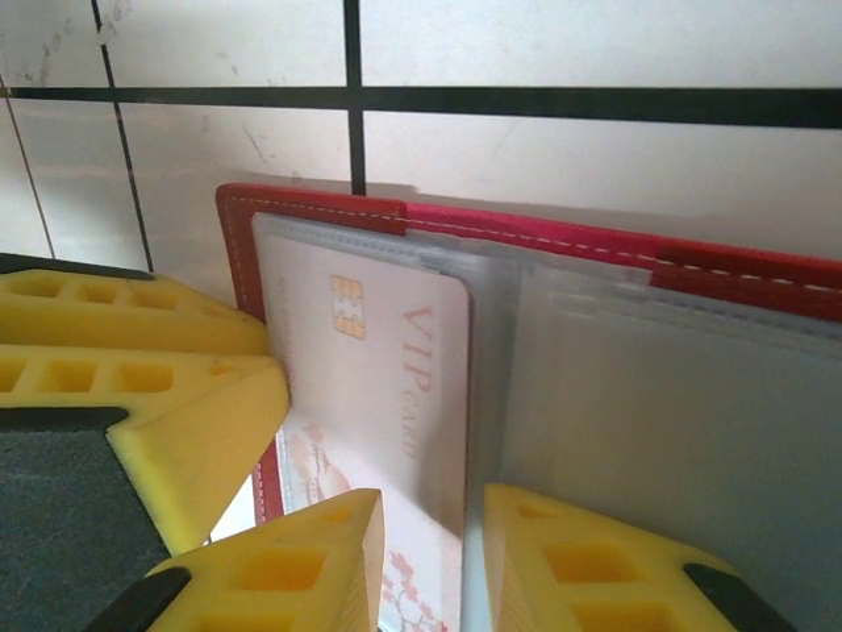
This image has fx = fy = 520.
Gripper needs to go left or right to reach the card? Left
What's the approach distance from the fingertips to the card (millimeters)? Approx. 17 mm
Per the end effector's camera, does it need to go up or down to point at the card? Up
